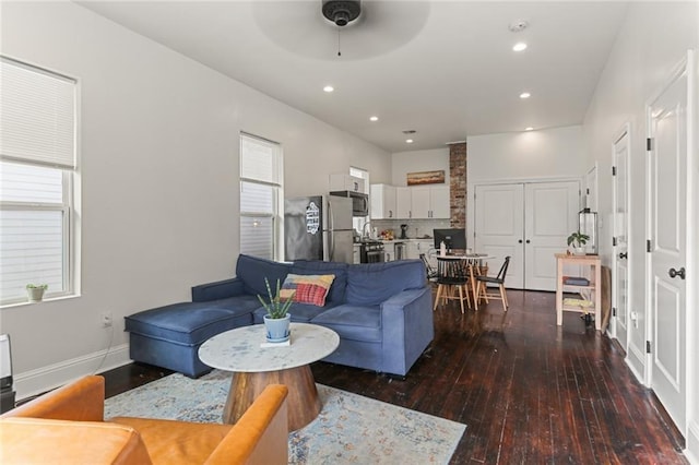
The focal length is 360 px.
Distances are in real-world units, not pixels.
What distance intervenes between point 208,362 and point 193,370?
985 mm

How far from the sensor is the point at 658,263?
2.52 m

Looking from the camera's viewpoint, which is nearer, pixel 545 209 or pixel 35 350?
pixel 35 350

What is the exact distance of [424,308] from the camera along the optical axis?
3412mm

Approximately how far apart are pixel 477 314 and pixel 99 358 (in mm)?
4390

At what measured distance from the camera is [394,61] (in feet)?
13.2

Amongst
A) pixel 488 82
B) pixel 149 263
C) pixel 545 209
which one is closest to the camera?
pixel 149 263

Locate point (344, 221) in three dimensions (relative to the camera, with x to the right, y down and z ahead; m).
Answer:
(-0.08, -0.18, 5.59)

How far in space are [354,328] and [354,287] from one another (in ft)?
2.67

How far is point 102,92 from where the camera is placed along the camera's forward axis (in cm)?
319

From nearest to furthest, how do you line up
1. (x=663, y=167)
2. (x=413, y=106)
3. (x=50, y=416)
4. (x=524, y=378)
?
(x=50, y=416) → (x=663, y=167) → (x=524, y=378) → (x=413, y=106)

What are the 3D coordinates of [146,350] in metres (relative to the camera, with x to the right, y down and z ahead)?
(-1.79, 1.05, 3.22)

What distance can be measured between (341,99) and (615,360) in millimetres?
4453

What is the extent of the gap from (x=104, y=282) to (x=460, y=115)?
5.40 metres

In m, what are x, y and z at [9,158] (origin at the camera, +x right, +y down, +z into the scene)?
(-2.50, -0.54, 2.68)

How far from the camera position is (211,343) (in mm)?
2469

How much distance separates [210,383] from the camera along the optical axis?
289 cm

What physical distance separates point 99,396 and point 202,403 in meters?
1.35

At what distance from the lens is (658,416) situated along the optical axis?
233 centimetres

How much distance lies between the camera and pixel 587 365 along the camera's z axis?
3.22 m

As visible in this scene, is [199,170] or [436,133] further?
[436,133]

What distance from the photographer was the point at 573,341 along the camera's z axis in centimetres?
389

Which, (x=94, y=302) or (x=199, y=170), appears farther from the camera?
(x=199, y=170)
